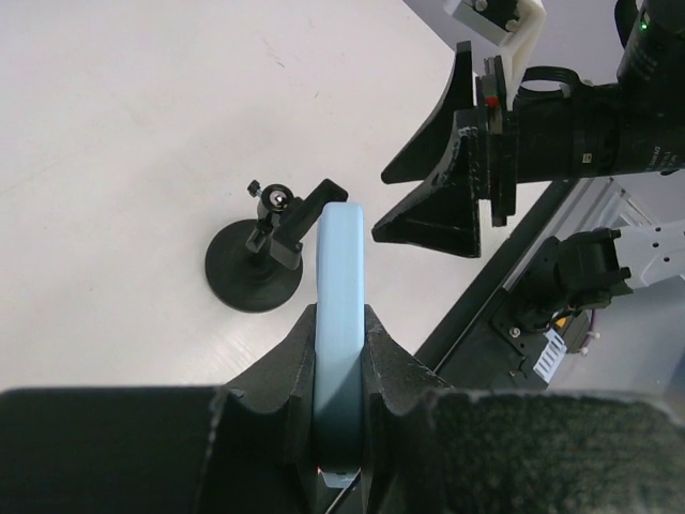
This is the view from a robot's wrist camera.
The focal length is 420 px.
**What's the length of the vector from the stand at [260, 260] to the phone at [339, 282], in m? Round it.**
~0.37 metres

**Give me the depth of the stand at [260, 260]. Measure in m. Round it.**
~0.48 metres

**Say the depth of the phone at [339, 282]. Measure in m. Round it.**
~0.11 metres

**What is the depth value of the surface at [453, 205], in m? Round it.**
~0.27 metres

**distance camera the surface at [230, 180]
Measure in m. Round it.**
~0.52 metres

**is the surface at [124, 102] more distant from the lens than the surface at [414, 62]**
No

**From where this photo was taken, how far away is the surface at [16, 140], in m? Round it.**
~0.46 metres

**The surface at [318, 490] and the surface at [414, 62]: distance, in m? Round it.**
~0.64 metres

